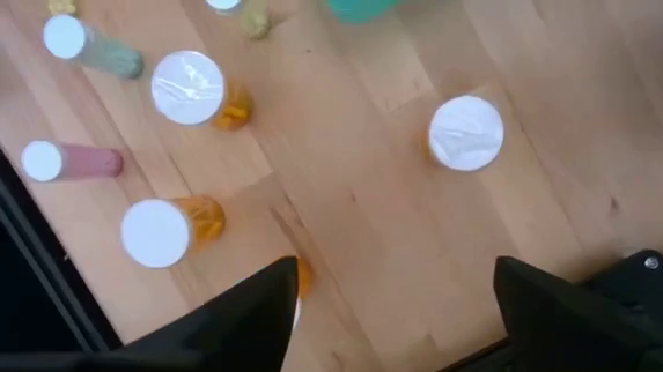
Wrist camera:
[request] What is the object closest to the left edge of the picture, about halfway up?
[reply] It is a small pink container with a white cap.
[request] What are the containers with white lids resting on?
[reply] They are resting on a light brown wooden surface.
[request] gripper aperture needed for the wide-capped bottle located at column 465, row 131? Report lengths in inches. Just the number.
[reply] 1.8
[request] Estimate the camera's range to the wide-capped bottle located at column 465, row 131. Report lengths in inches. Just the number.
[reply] 8.9
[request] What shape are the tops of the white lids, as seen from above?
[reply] Round
